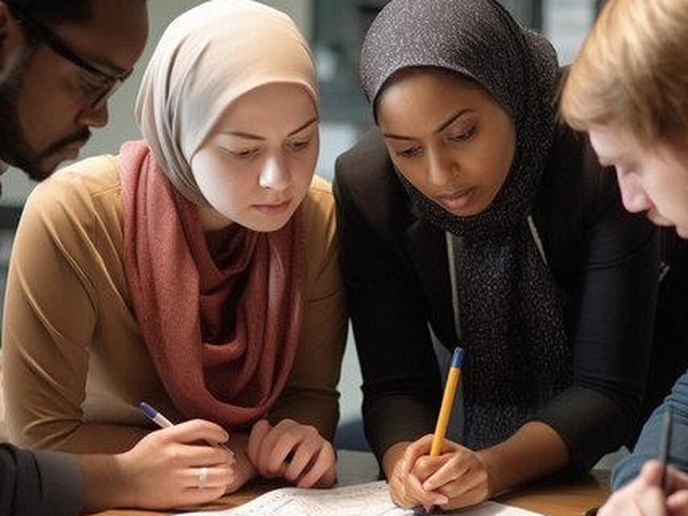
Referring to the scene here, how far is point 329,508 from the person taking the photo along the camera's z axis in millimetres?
1532

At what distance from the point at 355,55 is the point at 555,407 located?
97.6 inches

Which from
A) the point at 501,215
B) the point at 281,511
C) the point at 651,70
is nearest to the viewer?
the point at 651,70

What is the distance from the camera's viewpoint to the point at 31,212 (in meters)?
1.68

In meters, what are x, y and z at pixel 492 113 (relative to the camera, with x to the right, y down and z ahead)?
(0.19, -0.18, 1.67)

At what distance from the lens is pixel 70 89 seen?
137cm

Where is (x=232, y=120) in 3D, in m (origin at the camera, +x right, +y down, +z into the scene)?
(-0.14, -0.17, 1.63)

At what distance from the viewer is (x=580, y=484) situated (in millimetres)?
1686

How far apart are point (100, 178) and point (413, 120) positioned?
1.38ft

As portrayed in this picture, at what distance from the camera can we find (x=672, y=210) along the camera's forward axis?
1288 millimetres

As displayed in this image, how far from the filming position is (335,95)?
13.2 ft

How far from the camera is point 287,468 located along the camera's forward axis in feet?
5.41

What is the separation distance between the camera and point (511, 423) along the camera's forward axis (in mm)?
1920

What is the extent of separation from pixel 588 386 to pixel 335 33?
2.51m

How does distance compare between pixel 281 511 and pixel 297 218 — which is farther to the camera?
pixel 297 218

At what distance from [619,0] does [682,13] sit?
11 cm

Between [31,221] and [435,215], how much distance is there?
1.73 feet

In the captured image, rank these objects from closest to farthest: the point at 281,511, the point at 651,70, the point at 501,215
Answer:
the point at 651,70, the point at 281,511, the point at 501,215

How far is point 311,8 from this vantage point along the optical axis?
400 centimetres

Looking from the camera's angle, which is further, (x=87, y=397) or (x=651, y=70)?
(x=87, y=397)

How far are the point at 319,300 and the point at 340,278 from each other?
0.05 metres

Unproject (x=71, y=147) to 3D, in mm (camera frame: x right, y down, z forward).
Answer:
(-290, -118, 1427)
